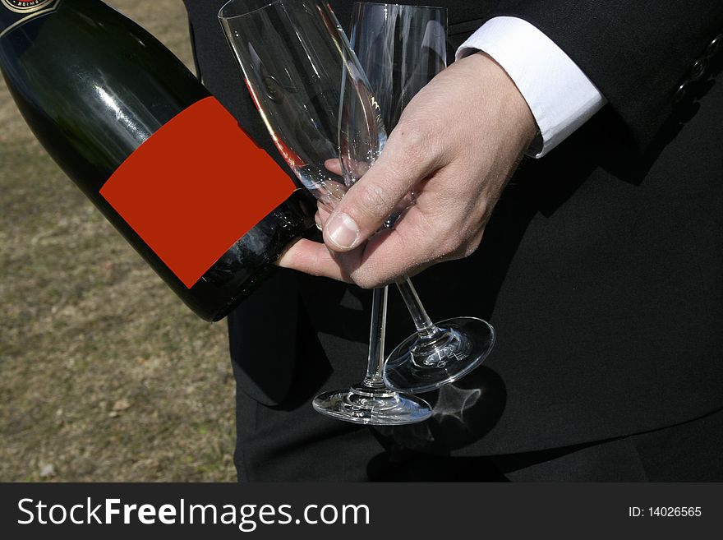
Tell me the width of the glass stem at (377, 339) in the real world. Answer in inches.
0.3 inches
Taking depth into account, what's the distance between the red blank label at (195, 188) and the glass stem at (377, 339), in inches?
6.1 inches
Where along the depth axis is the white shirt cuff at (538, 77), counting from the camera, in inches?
25.2 inches
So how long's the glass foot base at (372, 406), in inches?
2.7 inches
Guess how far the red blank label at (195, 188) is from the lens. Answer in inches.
25.7 inches
